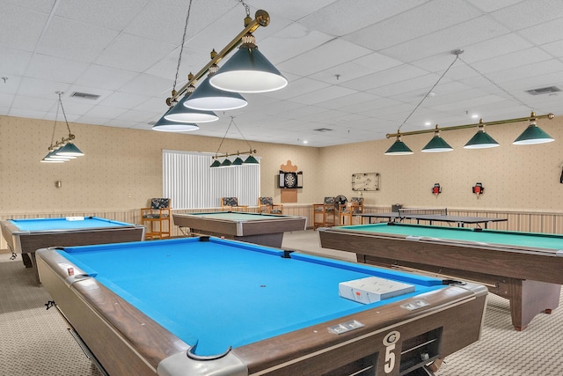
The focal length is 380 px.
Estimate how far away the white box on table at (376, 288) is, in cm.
165.4
